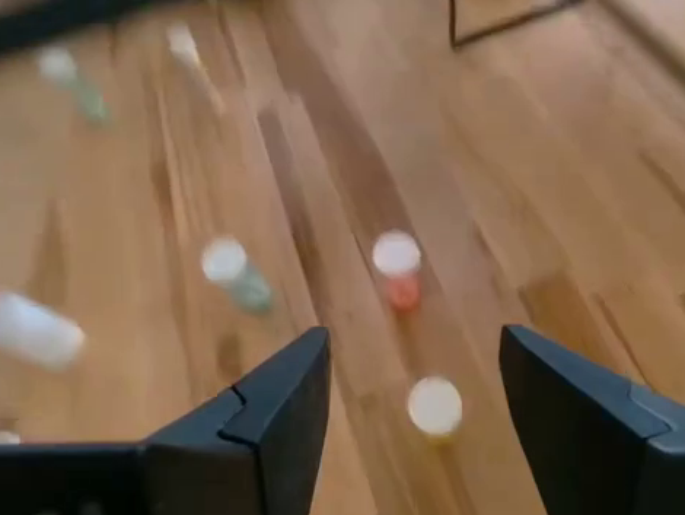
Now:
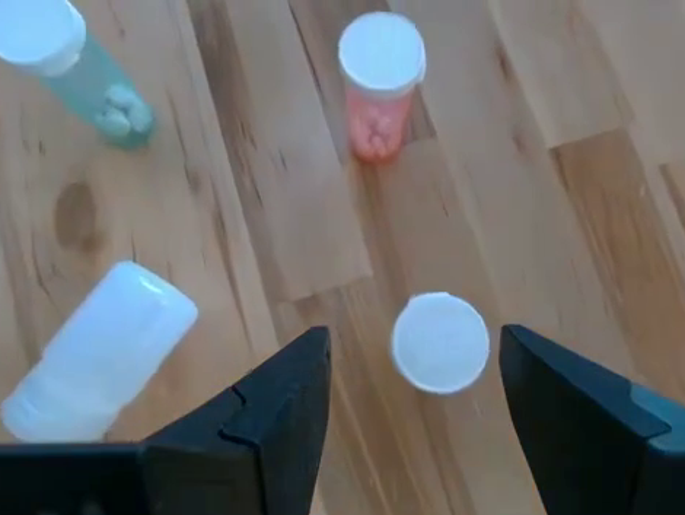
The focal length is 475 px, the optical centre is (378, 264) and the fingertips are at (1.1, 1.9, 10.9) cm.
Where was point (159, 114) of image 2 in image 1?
[276, 293]
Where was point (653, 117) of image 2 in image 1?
[584, 262]
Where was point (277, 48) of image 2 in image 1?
[344, 250]
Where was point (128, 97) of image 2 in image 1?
[260, 284]
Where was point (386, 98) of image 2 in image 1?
[409, 271]
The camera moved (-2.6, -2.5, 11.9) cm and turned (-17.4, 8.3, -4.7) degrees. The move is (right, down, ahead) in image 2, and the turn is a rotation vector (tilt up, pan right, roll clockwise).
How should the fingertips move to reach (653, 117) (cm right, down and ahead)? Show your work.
Match in image 1: (584, 262)
Lens distortion: small
Corrected for the turn = (584, 262) rotated by (17.4, -8.3, 4.7) degrees = (518, 131)
Shift in x = 518 - 653 = -135 px
Pixels from centre = 518 - 378 = 140 px
Depth = (focal length × move right - pixels from centre × move ahead) / shift = (475 × (-2.6) - 140 × 11.9) / (-135) = (-1235 - 1666) / (-135) = -2901 / (-135) = 21.5 cm
Right of the camera = (x - centre x) × depth / focal length = (653 - 378) × 21.5 / 475 = 12.4 cm
Down from the camera = (y - centre y) × depth / focal length = (117 - 264) × 21.5 / 475 = -6.7 cm
From the fingertips = (right, down, depth) - fingertips = (12.4, -6.7, 21.5) - (1.1, 1.9, 10.9) = (11.3, -8.6, 10.6) cm
If I closed now, would that point be between the fingertips? no
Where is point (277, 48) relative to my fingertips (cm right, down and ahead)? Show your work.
Match in image 1: (344, 250)
Lens distortion: small
Corrected for the turn = (344, 250) rotated by (17.4, -8.3, 4.7) degrees = (277, 91)
Shift in y = 91 - 48 = 43 px
Pixels from centre = 91 - 264 = -173 px
Depth = (focal length × move down - pixels from centre × move ahead) / shift = (475 × (-2.5) - (-173) × 11.9) / 43 = (-1187.5 - (-2058.7)) / 43 = 871.2 / 43 = 20.3 cm
Right of the camera = (x - centre x) × depth / focal length = (277 - 378) × 20.3 / 475 = -4.3 cm
Down from the camera = (y - centre y) × depth / focal length = (48 - 264) × 20.3 / 475 = -9.2 cm
From the fingertips = (right, down, depth) - fingertips = (-4.3, -9.2, 20.3) - (1.1, 1.9, 10.9) = (-5.4, -11.1, 9.4) cm
If I closed now, would that point be between the fingertips? no
